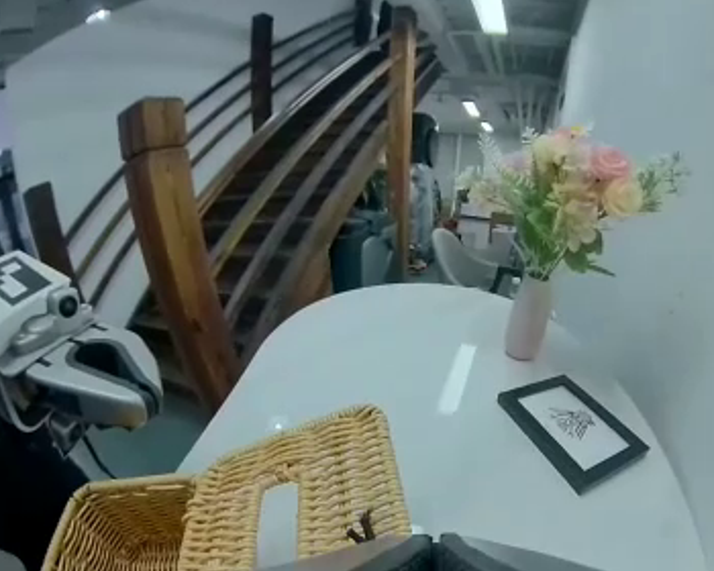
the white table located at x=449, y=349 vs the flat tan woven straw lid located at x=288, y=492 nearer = flat tan woven straw lid
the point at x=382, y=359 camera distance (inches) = 17.9
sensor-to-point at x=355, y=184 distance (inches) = 94.3
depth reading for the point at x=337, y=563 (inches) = 2.3
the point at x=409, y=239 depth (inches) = 121.8
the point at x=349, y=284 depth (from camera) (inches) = 93.3
